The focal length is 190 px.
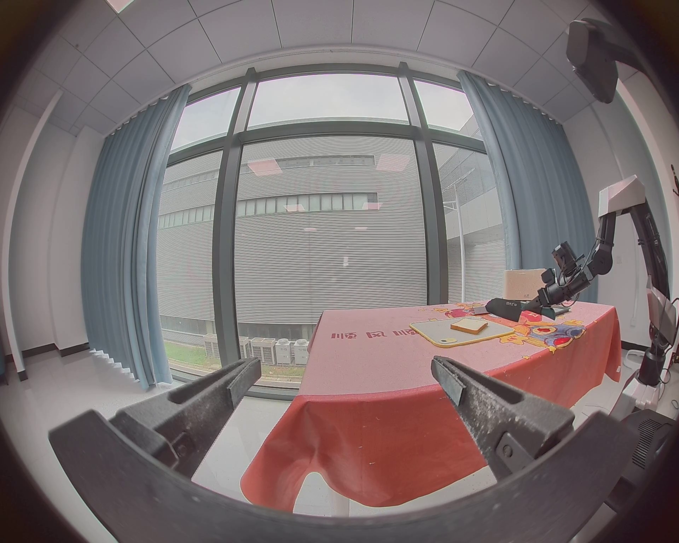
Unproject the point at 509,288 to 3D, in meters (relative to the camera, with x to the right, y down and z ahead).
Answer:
(0.830, 0.084, 0.698)

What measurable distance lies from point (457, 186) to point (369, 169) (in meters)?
0.687

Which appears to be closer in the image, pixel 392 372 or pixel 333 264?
pixel 392 372

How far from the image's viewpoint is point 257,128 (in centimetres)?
116.6

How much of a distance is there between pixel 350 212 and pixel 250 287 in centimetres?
86.6

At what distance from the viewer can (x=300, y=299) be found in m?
1.218

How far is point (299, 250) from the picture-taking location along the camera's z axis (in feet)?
3.997

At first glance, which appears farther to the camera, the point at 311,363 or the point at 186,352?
the point at 186,352

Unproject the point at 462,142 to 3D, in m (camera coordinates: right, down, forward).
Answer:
(1.039, -1.080, 1.168)

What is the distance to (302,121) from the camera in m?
1.192

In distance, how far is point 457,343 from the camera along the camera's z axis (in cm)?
34.9

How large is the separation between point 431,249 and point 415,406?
1126 millimetres

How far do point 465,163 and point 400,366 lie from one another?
5.461 ft

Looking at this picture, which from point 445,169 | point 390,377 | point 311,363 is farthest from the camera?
point 445,169

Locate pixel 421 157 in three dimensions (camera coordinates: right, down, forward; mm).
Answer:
(608, -829, 1149)

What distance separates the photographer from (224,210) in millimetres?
1098

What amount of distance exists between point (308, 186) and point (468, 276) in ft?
4.298

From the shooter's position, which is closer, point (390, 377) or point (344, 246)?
point (390, 377)

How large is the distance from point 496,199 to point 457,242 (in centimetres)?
56.3

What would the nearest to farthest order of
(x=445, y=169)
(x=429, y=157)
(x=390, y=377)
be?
(x=390, y=377)
(x=429, y=157)
(x=445, y=169)

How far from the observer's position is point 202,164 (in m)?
1.158

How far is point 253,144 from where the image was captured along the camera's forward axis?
1.223 meters

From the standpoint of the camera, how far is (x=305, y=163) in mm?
1220
